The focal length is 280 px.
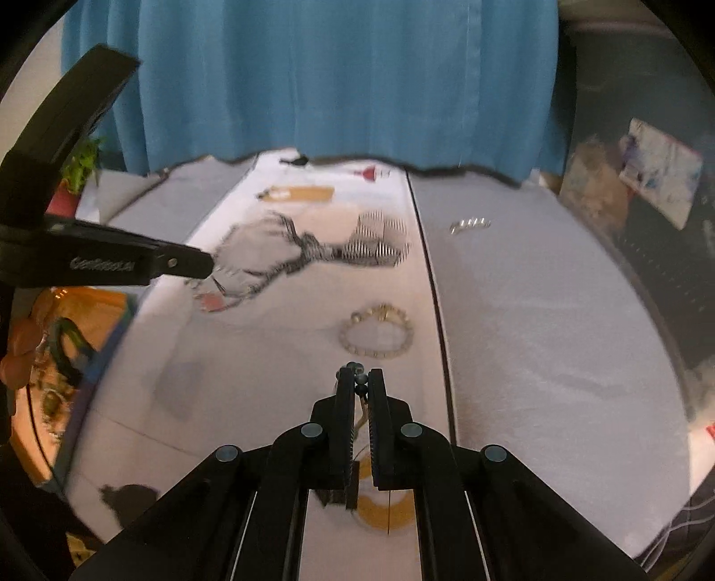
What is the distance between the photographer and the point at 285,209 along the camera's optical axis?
369mm

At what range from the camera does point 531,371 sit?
195 millimetres

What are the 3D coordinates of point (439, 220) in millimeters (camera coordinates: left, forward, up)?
(-111, 355, 112)

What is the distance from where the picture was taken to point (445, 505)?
42mm

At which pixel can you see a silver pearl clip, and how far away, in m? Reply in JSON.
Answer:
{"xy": [470, 224], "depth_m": 0.350}

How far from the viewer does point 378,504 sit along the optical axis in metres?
0.133

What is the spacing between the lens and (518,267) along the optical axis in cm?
29.0

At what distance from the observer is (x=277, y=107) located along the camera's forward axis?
45.0cm

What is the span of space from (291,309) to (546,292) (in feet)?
0.900

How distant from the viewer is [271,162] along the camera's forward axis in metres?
0.515

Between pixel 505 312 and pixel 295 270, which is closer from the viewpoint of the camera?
pixel 505 312

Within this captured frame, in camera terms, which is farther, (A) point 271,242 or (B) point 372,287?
(A) point 271,242

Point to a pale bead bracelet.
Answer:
[377,333]

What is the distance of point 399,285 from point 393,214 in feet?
0.470

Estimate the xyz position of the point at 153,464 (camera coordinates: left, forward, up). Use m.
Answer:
(0.151, 0.132, -0.119)

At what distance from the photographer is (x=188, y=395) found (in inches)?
6.94

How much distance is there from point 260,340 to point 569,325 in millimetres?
303

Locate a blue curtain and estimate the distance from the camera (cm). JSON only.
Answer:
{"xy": [339, 76], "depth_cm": 35.1}

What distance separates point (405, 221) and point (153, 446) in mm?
367

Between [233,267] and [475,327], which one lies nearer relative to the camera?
[475,327]

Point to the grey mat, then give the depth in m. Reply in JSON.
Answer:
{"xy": [558, 335], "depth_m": 0.219}

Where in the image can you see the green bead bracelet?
(358, 374)
